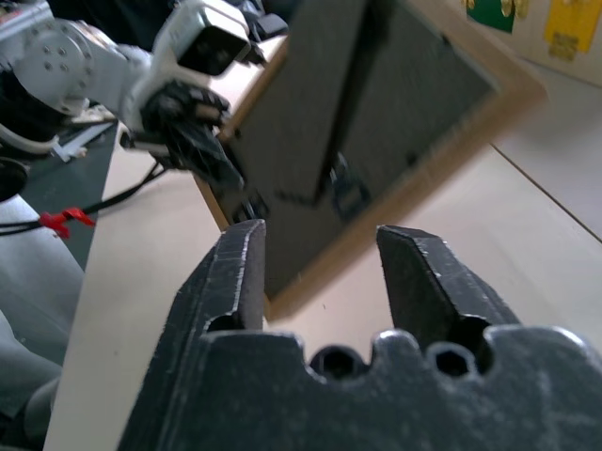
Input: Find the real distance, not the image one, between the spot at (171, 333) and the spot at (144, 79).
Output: Close to 0.244 m.
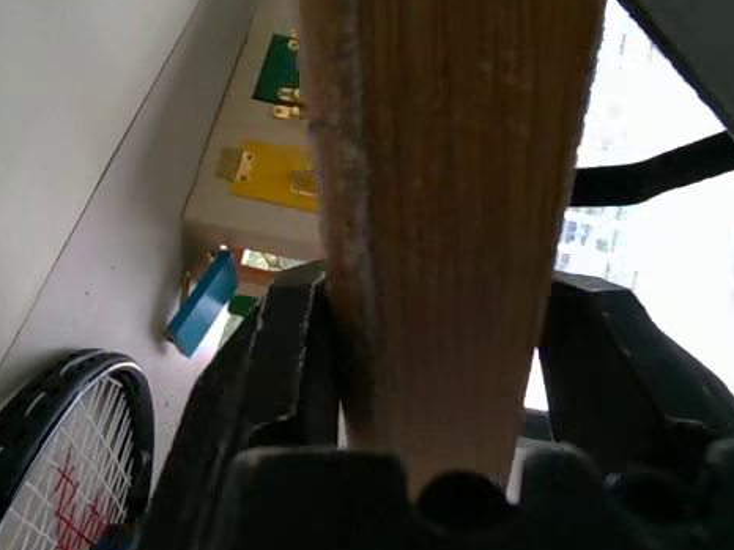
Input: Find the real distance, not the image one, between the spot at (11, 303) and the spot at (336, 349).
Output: Close to 0.196 m.
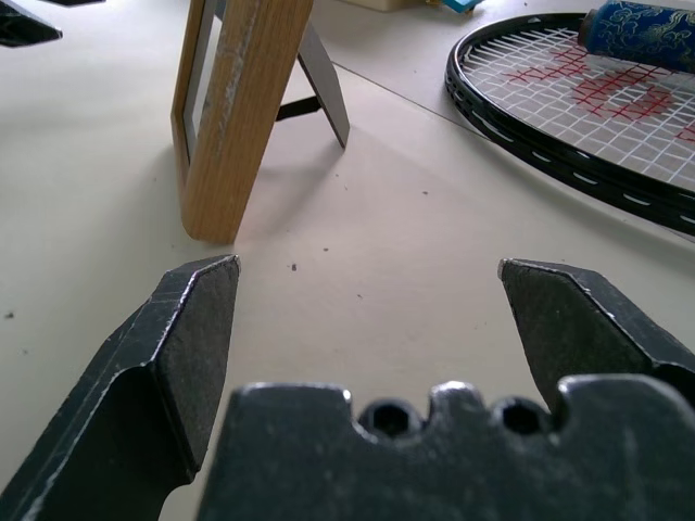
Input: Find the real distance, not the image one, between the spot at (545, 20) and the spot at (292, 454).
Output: Close to 0.437 m.
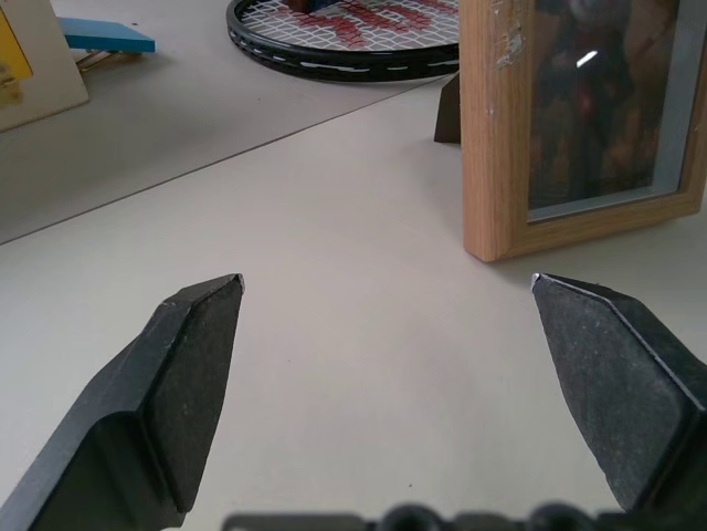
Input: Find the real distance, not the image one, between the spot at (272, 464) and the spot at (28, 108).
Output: Close to 0.274 m.
